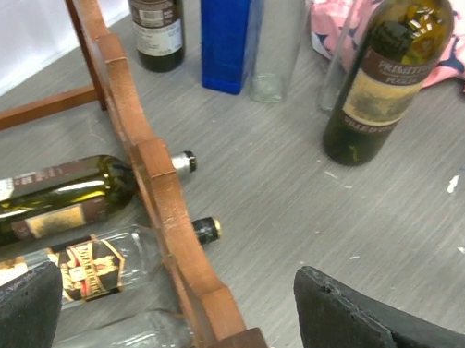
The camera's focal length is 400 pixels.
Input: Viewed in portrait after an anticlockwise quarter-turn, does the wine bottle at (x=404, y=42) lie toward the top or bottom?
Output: top
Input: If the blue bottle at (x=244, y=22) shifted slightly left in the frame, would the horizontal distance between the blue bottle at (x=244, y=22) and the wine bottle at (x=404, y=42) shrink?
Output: no
